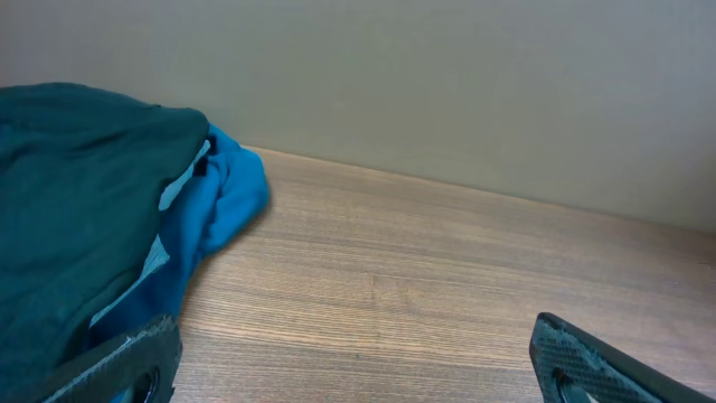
Operator: Need depth of the spot at pixel column 481, row 243 from the camera.
A. 253 mm B. 506 mm
Robot: B.
Operator: The spot at pixel column 665, row 48: less than 1000 mm from camera?
A. No B. Yes
Robot: B.
Operator: Is the spot at pixel column 201, row 282 at less than 200 mm from the camera?
A. Yes B. No
Robot: B.
Operator: What is the distance between the camera and the spot at pixel column 256, row 272?
A. 111 mm B. 355 mm C. 634 mm D. 198 mm
Robot: B.
Operator: What's the distance from my viewpoint to the spot at pixel column 580, row 130?
A. 265 mm B. 616 mm C. 404 mm
Robot: B.
